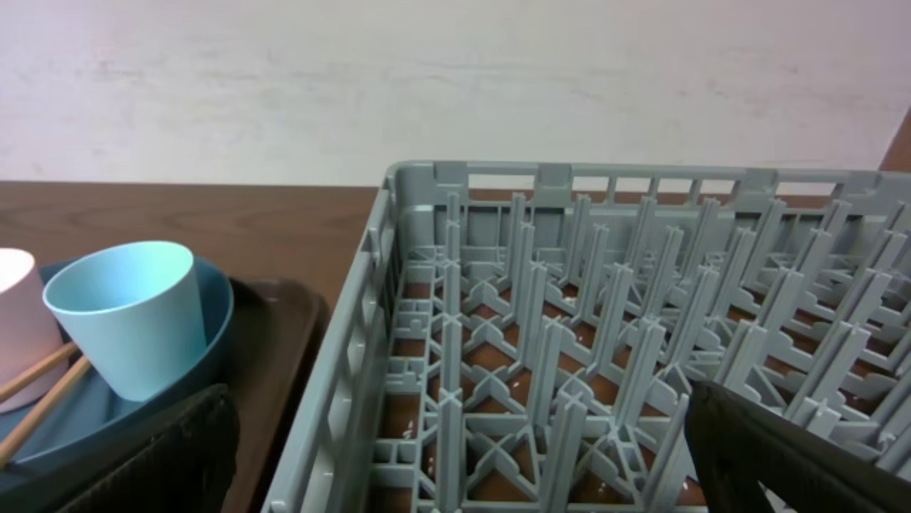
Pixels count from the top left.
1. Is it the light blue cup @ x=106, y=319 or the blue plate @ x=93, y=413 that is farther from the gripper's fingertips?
blue plate
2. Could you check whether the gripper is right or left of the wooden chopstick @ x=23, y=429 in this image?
right
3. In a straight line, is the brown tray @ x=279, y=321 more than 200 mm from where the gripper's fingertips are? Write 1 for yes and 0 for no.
1
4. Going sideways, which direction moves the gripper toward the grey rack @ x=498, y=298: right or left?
right
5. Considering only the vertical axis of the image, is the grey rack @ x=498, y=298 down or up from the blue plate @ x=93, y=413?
up
